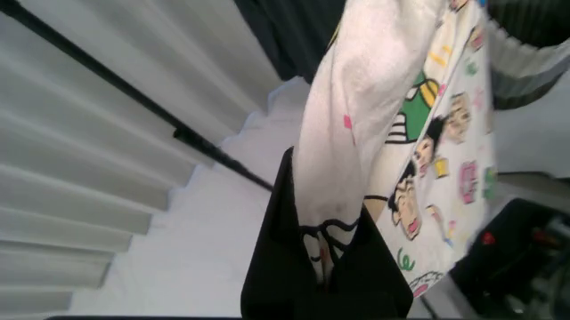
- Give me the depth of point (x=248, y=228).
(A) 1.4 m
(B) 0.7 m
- (A) 1.4 m
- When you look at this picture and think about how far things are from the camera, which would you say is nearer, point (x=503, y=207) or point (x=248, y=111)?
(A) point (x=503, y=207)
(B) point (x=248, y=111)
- (A) point (x=503, y=207)
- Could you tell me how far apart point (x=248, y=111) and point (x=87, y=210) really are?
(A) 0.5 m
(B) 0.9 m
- (B) 0.9 m
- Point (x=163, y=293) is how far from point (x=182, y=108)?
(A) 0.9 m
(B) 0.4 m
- (A) 0.9 m
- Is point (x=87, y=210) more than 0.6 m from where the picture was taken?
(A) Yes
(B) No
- (A) Yes
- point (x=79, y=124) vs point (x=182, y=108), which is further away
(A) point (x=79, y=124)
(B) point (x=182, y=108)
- (B) point (x=182, y=108)
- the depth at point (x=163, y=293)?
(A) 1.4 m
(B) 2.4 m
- (A) 1.4 m
